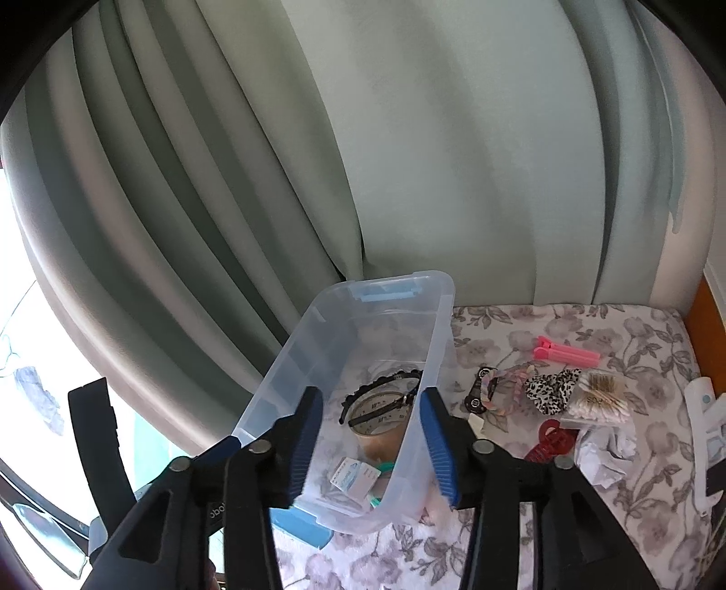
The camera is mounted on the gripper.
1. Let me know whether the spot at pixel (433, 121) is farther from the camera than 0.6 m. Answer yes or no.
No.
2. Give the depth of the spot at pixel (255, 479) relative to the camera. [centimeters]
6.0
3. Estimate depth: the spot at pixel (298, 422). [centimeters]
8.8
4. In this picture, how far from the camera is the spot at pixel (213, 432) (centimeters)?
32.6
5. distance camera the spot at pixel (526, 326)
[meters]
0.410
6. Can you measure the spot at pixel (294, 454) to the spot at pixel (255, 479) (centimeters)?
1.6
